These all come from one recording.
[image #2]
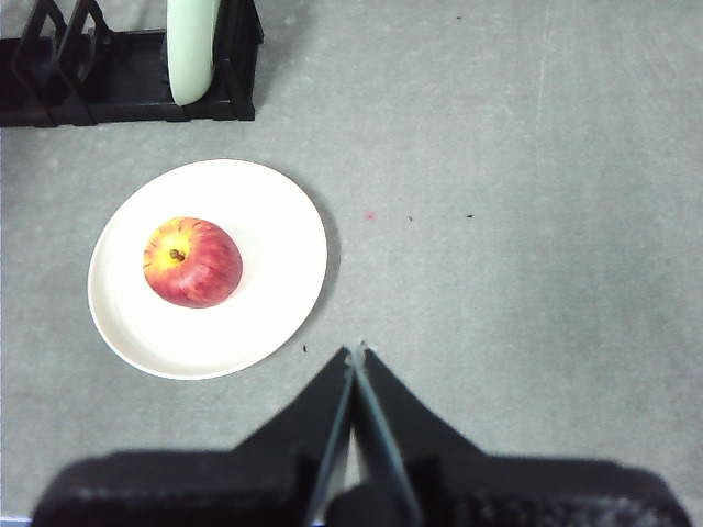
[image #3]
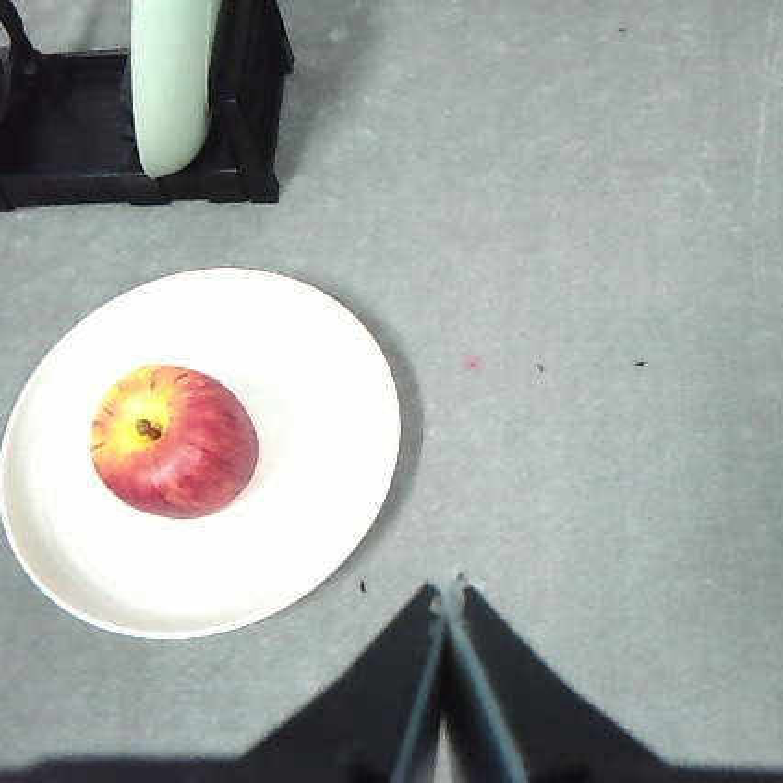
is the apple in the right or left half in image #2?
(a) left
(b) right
a
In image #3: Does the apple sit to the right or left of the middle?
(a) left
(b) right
a
